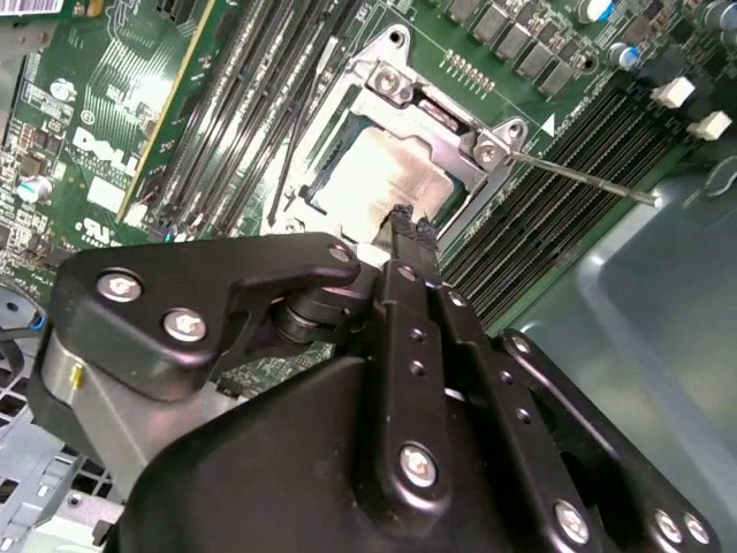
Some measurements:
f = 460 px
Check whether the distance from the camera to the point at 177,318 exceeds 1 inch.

yep

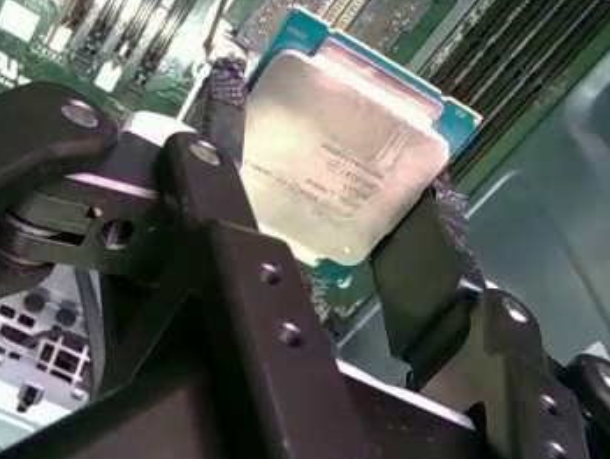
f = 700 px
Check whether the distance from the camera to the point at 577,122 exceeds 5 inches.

yep

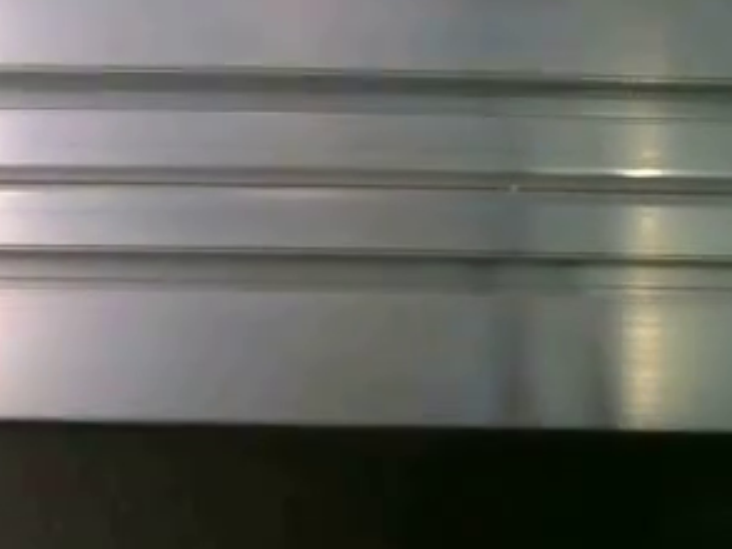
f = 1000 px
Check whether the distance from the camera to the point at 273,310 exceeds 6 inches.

yep

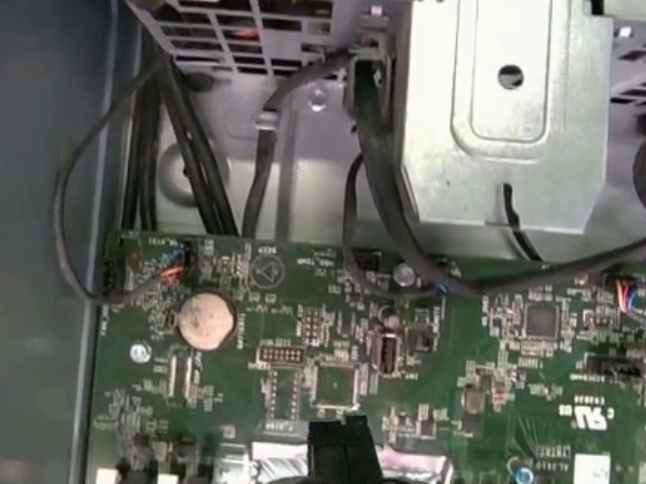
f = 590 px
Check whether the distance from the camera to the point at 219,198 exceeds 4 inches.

yep

